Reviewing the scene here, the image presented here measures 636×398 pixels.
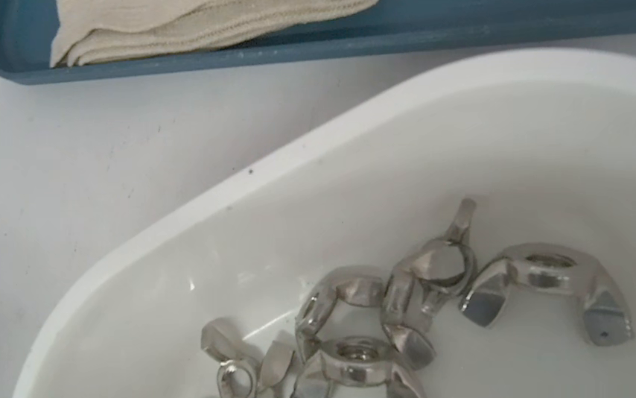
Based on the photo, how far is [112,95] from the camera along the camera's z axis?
19.6 centimetres

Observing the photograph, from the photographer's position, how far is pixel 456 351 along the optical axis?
0.480ft

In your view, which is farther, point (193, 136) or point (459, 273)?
point (193, 136)

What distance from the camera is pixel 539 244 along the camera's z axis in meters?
0.141

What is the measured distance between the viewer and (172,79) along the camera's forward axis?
190mm

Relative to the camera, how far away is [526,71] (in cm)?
9.3

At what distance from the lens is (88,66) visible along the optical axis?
18.8cm

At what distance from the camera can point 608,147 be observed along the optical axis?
0.101m

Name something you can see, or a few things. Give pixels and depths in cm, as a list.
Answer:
- white storage box (106, 268): 10.1 cm

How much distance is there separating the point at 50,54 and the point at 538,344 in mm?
209

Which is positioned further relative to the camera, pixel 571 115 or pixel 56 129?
pixel 56 129

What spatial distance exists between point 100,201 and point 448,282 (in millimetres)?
129

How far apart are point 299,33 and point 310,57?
0.45 inches

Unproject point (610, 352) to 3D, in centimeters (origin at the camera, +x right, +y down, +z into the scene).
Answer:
(7.0, 3.6, 13.9)

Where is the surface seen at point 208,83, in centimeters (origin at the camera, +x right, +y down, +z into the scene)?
(-4.2, -4.0, 18.6)

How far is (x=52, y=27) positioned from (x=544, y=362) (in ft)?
0.719

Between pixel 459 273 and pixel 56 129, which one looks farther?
pixel 56 129

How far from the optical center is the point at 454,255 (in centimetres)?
14.1
